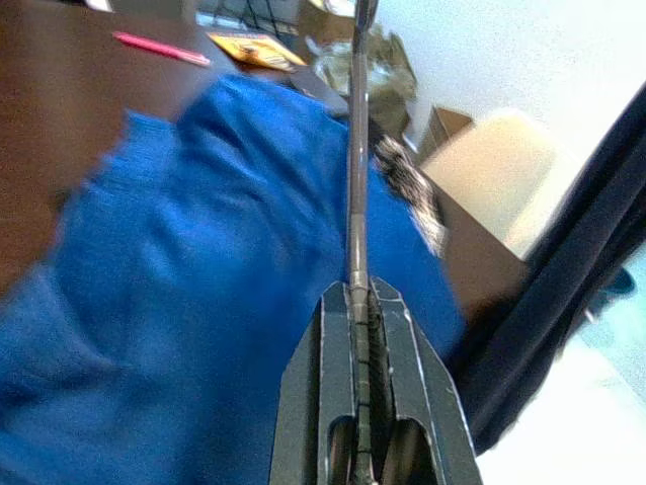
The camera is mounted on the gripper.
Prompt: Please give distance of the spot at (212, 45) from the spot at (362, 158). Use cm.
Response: About 62.4 cm.

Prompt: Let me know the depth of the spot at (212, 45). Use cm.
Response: Looks like 65.1 cm.

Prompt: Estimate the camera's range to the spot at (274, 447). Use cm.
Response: The spot at (274, 447) sits about 6.4 cm away.

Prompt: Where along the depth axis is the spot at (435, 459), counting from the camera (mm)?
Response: It's 62 mm away.

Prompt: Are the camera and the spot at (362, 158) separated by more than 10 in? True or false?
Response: false

